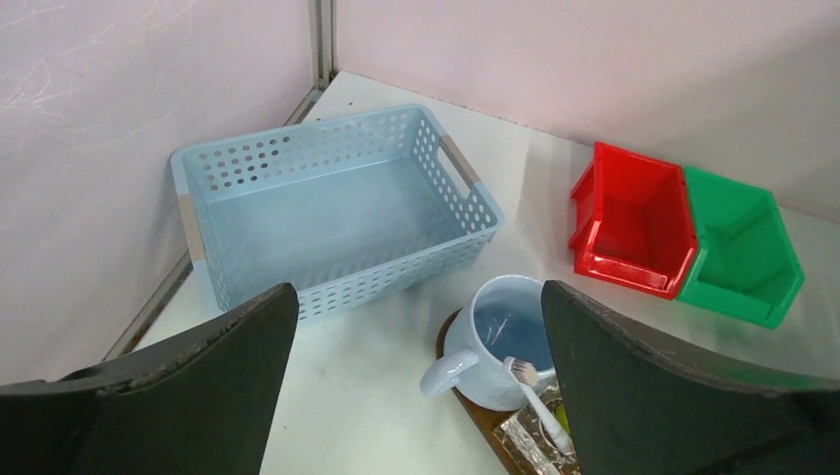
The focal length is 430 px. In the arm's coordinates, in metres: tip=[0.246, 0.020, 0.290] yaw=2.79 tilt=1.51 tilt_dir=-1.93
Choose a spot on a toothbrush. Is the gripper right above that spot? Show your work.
Toothbrush: pixel (520, 368)
Spot straight below the gripper: (378, 450)
Gap right in the image ~ 0.075 m
Gap up in the image ~ 0.015 m
Image right, in the arm's axes = (cos(yaw), sin(yaw)) = (cos(2.79), sin(2.79)) = (-0.939, 0.344)
Image up, in the arm's axes = (-sin(yaw), cos(yaw)) = (-0.344, -0.939)
Move = gap right * image right + gap up * image up = 0.075 * (-0.939, 0.344) + 0.015 * (-0.344, -0.939) = (-0.076, 0.012) m
Target = tip + move = (0.246, 0.020) + (-0.076, 0.012) = (0.170, 0.032) m
Distance to move = sqrt((-0.076)**2 + 0.012**2) = 0.077 m
Lined up (within 0.02 m)? 0.077 >= 0.02, so no
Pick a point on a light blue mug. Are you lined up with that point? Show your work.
Light blue mug: pixel (497, 331)
Spot straight below the gripper: (378, 450)
Gap right in the image ~ 0.111 m
Gap up in the image ~ 0.105 m
Image right, in the arm's axes = (cos(yaw), sin(yaw)) = (cos(2.79), sin(2.79)) = (-0.939, 0.344)
Image up, in the arm's axes = (-sin(yaw), cos(yaw)) = (-0.344, -0.939)
Move = gap right * image right + gap up * image up = 0.111 * (-0.939, 0.344) + 0.105 * (-0.344, -0.939) = (-0.140, -0.060) m
Target = tip + move = (0.246, 0.020) + (-0.140, -0.060) = (0.106, -0.040) m
Distance to move = sqrt((-0.140)**2 + (-0.060)**2) = 0.152 m
Lined up (within 0.02 m)? 0.152 >= 0.02, so no
